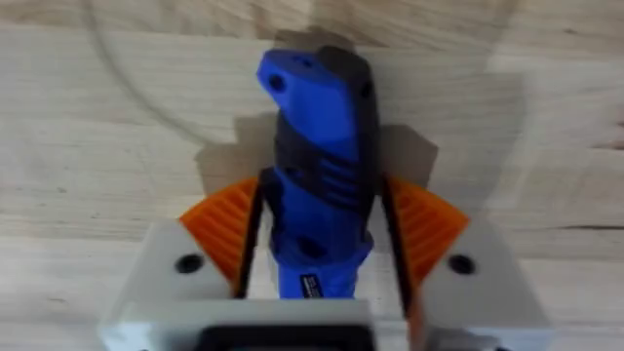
From the viewpoint of this photo, the surface at 174,92 is 16.7 cm away.
Of the pair the surface at 510,207 and the surface at 69,112, the one farther out is the surface at 510,207.
The surface at 109,107 lies at roughly 17.2 cm from the camera.
Along the camera's viewing axis, the surface at 555,300 is 27.5 cm out.
